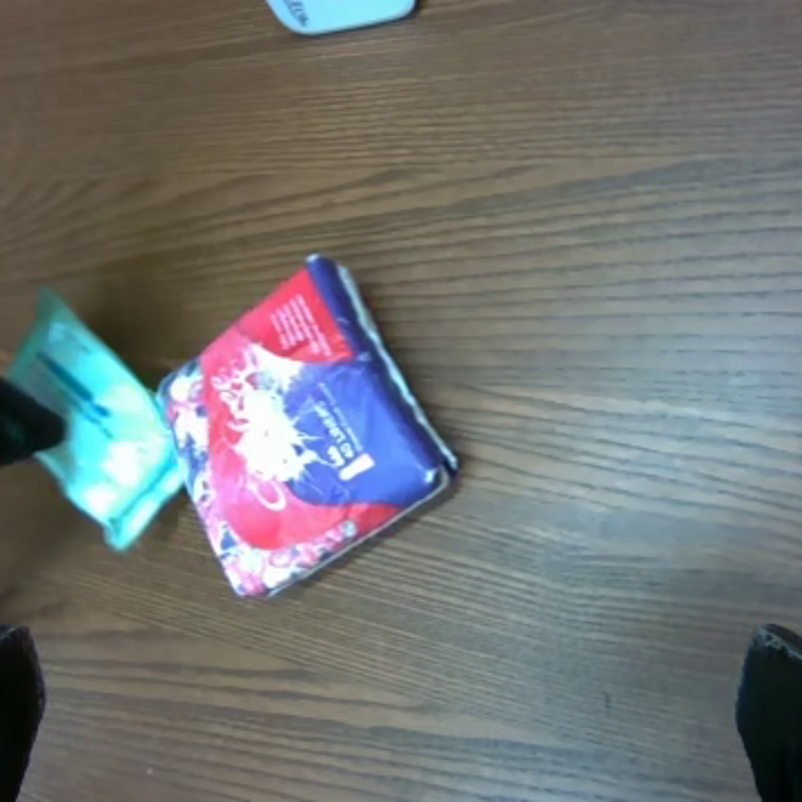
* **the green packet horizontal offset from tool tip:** left by 16 cm
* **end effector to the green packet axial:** 29 cm
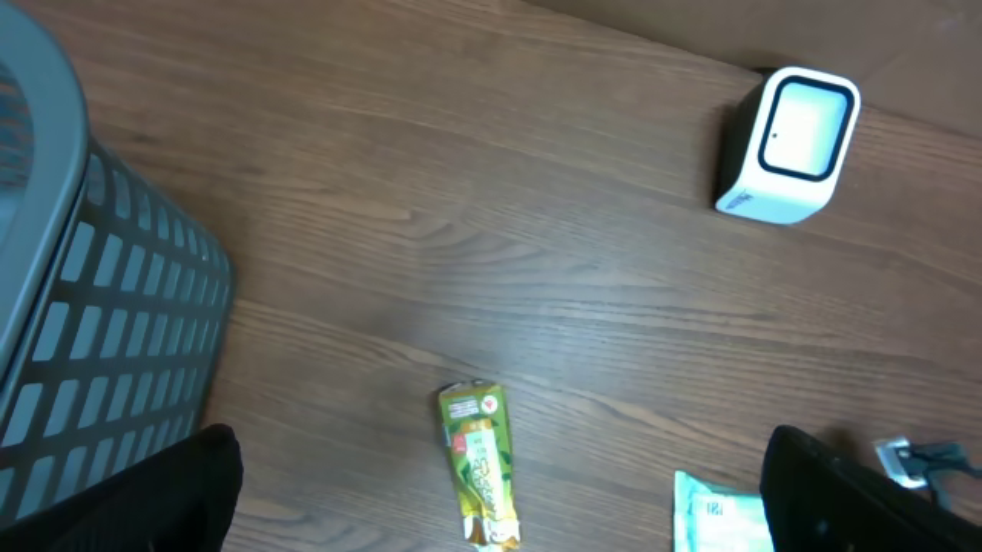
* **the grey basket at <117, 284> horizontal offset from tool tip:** left by 19 cm
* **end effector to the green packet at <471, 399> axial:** 26 cm
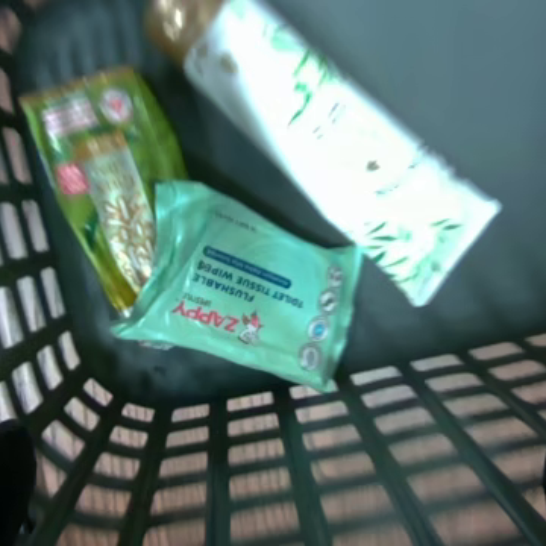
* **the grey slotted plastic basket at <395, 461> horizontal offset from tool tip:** right by 5 cm
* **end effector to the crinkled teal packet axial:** 15 cm
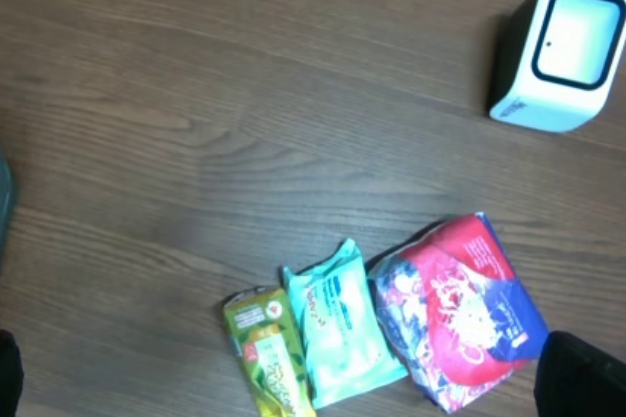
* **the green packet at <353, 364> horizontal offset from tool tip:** right by 7 cm
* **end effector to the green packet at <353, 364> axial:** 25 cm
